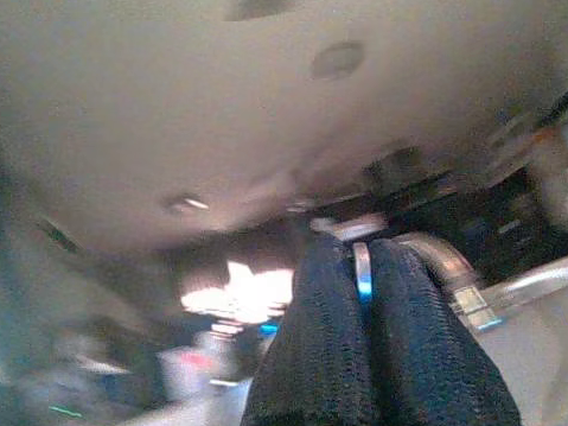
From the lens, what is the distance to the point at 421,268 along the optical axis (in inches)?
3.17

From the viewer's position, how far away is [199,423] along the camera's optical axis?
1.800 ft

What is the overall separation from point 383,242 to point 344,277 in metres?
0.02

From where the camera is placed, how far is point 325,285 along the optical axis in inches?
2.94

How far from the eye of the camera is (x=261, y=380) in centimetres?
6.5

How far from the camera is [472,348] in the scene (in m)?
0.06

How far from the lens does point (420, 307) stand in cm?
6.9

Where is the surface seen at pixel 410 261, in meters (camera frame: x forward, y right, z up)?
(0.082, 0.022, -0.009)

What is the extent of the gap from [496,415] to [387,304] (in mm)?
23

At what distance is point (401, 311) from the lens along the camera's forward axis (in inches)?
2.75

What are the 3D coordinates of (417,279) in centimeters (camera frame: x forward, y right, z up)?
(7.6, 2.2, -1.1)

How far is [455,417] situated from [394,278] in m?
0.03

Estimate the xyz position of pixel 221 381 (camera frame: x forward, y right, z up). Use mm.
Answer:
(565, -74, -199)

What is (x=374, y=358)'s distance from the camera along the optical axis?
70mm

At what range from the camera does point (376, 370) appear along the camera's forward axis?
2.68 inches

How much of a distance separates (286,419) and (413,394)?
16 mm
